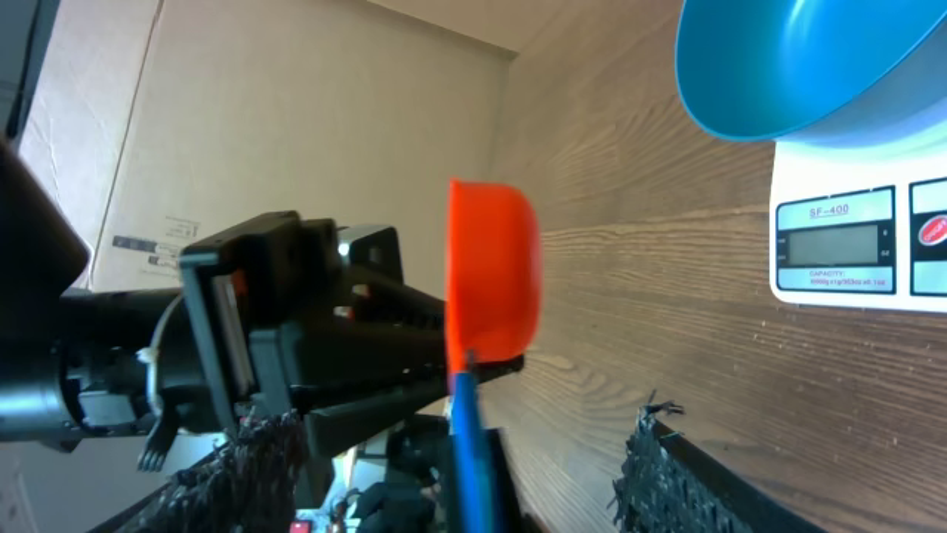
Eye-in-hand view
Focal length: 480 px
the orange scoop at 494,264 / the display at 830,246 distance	24 cm.
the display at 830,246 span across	2 cm.
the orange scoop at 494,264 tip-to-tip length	6 cm.
